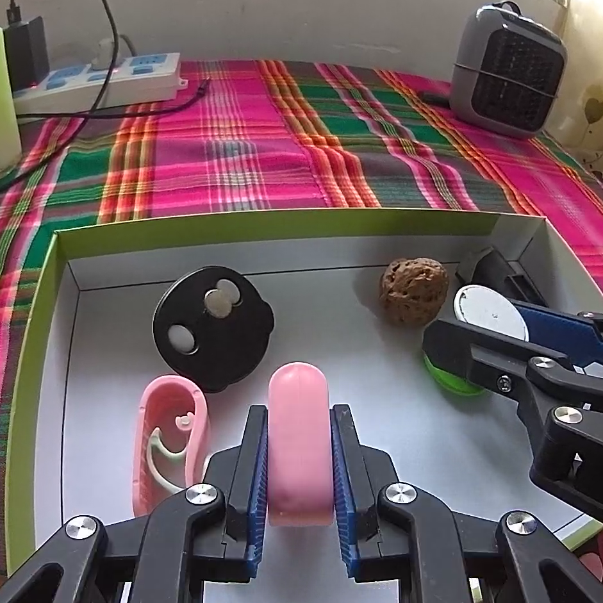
Query: Across, is the black round disc bigger than 2 centimetres?
Result: yes
Query: Calculate the distance from the black round disc @ column 213, row 327 to the brown walnut @ column 412, row 290. Give it in centimeters. Leave out the unit.
Result: 8
Query: How far is the charger @ column 27, row 52 from the pink capsule-shaped case @ column 298, row 446? Give it in centimeters. Leave out the unit.
Result: 38
Query: I'm trying to tell which is farther from the camera, the pink capsule-shaped case or the brown walnut.
Result: brown walnut
Query: Which one is more in the foreground, the charger or the black round disc?
Result: black round disc
